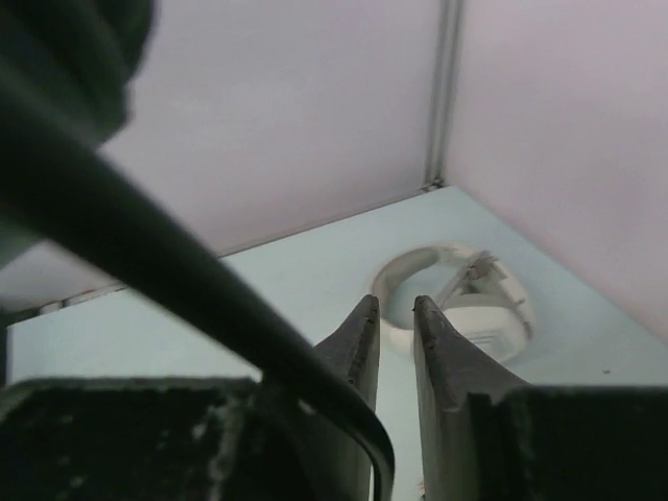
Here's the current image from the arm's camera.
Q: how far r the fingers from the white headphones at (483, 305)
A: 34.9cm
